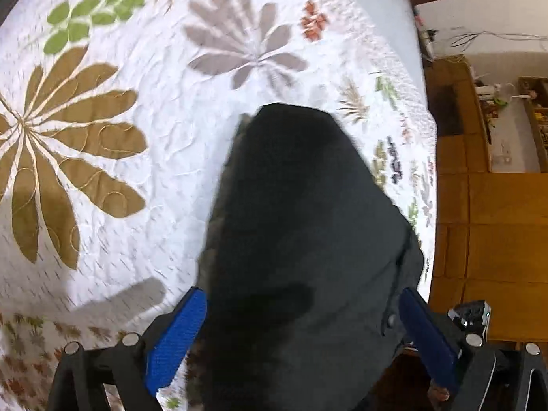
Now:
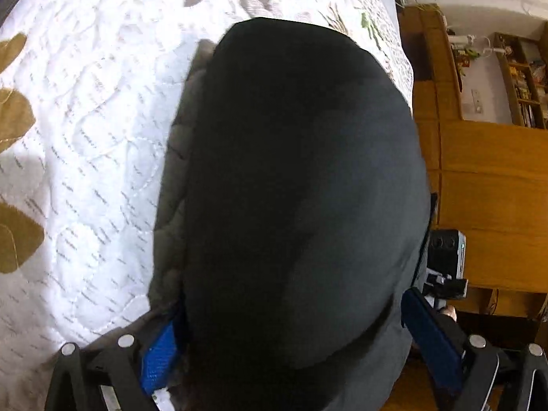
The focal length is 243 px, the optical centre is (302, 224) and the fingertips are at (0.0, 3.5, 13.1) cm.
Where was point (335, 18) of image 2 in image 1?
[348, 86]
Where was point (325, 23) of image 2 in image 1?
[337, 93]
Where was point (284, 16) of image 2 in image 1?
[303, 92]
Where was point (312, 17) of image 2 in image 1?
[327, 88]
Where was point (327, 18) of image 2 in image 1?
[340, 88]
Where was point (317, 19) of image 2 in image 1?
[331, 90]
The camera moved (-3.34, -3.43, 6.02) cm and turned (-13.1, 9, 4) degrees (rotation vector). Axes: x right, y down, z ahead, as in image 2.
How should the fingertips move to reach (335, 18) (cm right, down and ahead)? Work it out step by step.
Match in image 1: (348, 86)
Lens distortion: too large to triangulate
Estimated depth: about 19.1 cm
Right of the camera: about 3.6 cm
Down from the camera: about -22.4 cm
Offset = (right, down, depth) - fingertips = (3.6, -22.4, 19.1) - (0.0, 3.5, 13.1) = (3.6, -25.9, 6.0) cm
Between the fingers? no
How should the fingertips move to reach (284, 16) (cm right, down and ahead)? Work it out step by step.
Match in image 1: (303, 92)
Lens distortion: too large to triangulate
Estimated depth: about 13.1 cm
Right of the camera: about -1.3 cm
Down from the camera: about -15.5 cm
Offset = (right, down, depth) - fingertips = (-1.3, -15.5, 13.1) - (0.0, 3.5, 13.1) = (-1.3, -19.0, 0.0) cm
Between the fingers? no
